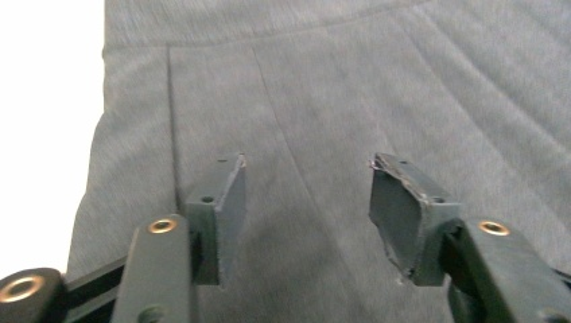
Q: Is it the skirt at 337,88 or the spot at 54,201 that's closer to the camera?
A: The spot at 54,201
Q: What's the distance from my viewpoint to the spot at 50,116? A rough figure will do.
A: 15 centimetres
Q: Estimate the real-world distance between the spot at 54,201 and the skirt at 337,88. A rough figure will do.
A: 16 centimetres
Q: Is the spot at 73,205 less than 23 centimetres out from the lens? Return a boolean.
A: True
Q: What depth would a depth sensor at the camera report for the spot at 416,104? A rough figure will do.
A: 18 centimetres
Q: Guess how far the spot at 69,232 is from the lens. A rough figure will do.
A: 13 centimetres
